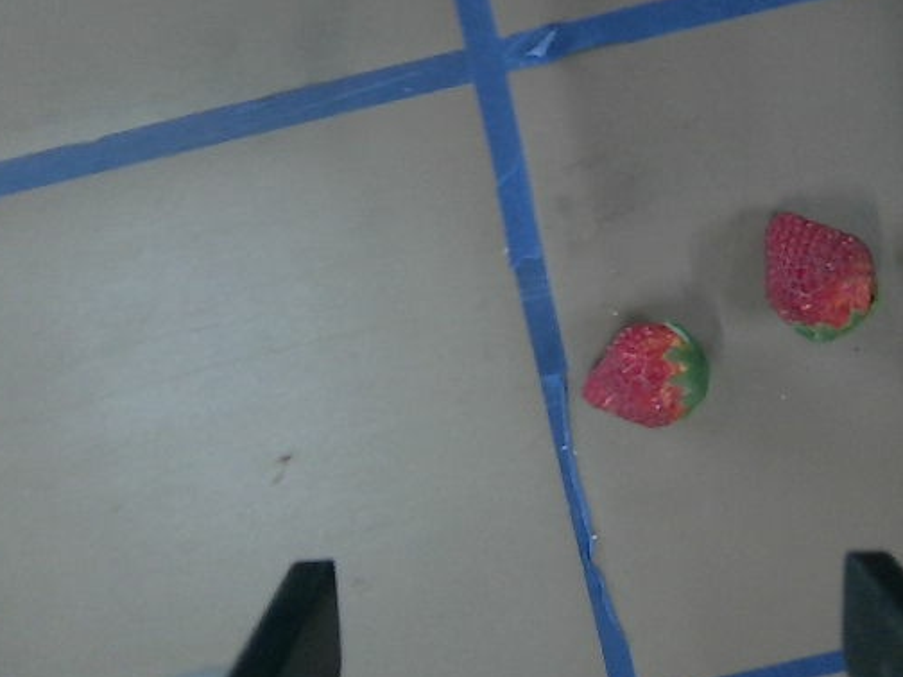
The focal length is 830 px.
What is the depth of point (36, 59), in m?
0.237
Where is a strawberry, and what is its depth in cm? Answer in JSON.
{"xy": [819, 267], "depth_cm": 23.7}
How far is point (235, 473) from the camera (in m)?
0.275
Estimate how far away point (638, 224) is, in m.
0.257
